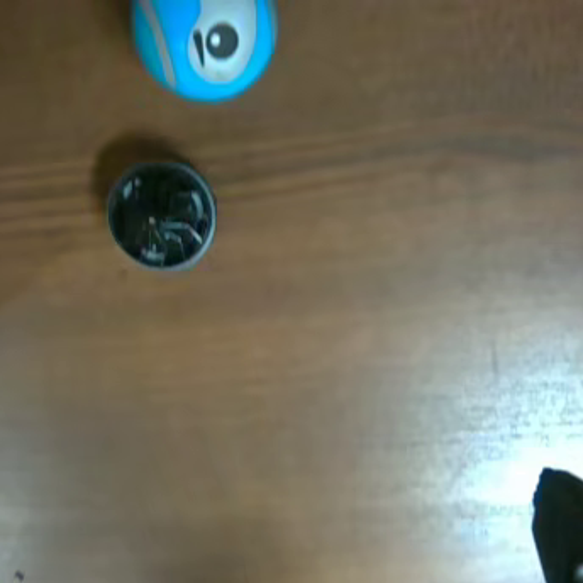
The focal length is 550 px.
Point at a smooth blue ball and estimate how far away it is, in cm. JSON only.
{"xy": [204, 39], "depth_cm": 20.7}
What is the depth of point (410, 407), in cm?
30.0
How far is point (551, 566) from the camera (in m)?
0.087
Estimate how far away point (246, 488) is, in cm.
32.0
